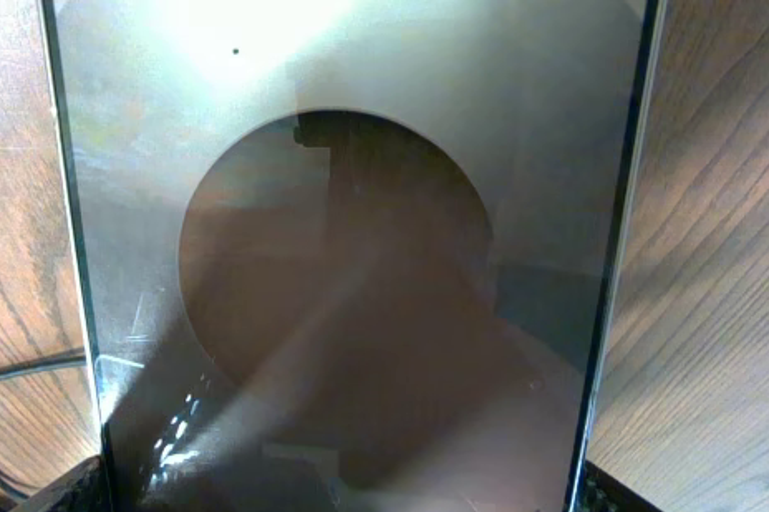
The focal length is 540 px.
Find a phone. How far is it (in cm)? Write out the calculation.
Location: (350, 159)
Edges: (82, 298), (610, 298)
Apparent size = 610 - 82 = 528 px
Actual size ≈ 8.2 cm
Distance = focal length × actual size / apparent size = 540 × 8.2 / 528 = 8.4 cm
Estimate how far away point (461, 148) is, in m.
0.08
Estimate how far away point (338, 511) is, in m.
0.10
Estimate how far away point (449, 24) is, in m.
0.07
